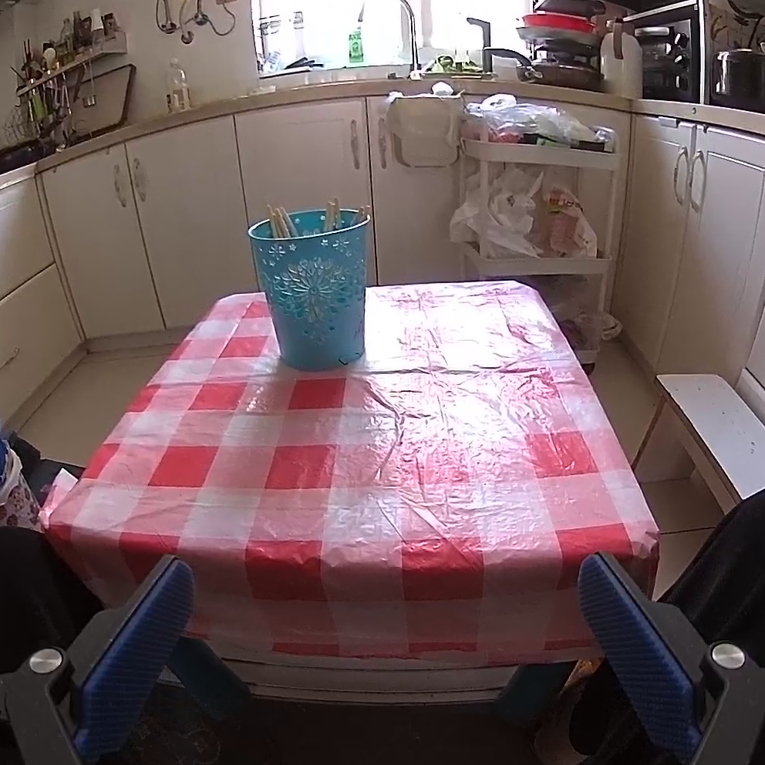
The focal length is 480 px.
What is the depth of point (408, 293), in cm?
69.2
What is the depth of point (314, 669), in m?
0.66
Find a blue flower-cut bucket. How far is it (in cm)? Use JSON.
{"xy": [312, 278], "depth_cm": 45.9}
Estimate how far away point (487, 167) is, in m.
0.95
